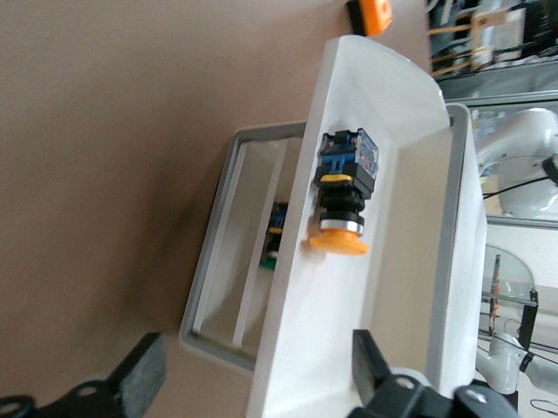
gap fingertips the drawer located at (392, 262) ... 20.4 cm
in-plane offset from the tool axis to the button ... right 5.1 cm, then up 6.6 cm
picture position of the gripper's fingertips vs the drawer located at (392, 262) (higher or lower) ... lower
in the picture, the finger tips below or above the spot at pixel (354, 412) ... above
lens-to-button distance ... 22.0 cm
